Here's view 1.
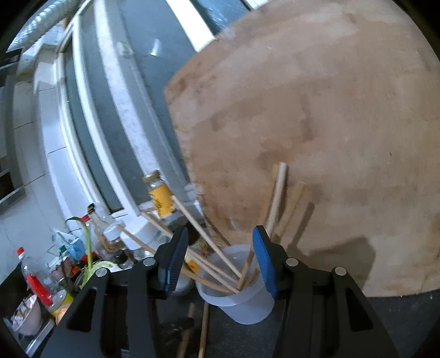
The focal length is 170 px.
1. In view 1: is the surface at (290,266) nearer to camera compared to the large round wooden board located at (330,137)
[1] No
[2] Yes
2
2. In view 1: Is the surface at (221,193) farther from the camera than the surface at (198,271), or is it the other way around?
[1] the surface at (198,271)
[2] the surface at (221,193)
2
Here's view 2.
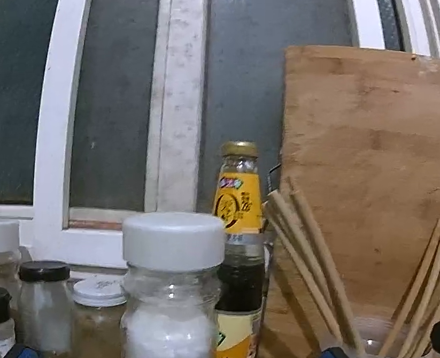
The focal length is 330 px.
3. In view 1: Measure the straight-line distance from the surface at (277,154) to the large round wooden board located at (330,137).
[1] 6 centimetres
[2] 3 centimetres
1
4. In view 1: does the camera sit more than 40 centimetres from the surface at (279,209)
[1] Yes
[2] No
2
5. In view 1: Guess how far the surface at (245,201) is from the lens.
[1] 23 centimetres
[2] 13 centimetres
1
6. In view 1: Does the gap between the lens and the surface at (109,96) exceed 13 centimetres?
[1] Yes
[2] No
1
